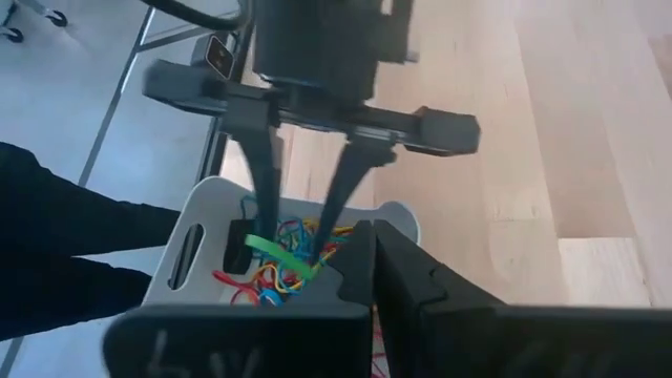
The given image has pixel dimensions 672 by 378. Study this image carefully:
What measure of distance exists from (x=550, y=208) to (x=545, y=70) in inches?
5.29

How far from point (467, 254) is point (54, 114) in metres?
2.71

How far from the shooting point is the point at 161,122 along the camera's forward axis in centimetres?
174.6

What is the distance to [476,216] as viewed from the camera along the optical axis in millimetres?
279

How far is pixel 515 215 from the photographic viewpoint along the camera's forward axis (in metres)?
0.27

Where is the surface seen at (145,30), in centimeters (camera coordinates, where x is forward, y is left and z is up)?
(219.0, 121.6, 101.1)

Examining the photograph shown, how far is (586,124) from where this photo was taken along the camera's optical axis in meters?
0.28

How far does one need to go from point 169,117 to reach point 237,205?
1646 mm

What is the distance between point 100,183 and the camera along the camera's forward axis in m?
1.73

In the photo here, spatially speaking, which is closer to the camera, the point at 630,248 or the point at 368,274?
the point at 368,274

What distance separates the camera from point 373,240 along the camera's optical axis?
0.291 feet

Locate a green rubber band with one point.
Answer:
(278, 255)

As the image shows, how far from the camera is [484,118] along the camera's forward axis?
312mm

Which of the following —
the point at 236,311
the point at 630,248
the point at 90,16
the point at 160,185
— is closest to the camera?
the point at 236,311

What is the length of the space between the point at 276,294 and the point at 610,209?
0.838 ft

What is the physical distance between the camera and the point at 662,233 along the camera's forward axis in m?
0.23

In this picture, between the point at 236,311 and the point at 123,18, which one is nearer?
the point at 236,311

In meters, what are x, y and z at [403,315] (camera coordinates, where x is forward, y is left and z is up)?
(0.071, -0.015, -0.027)
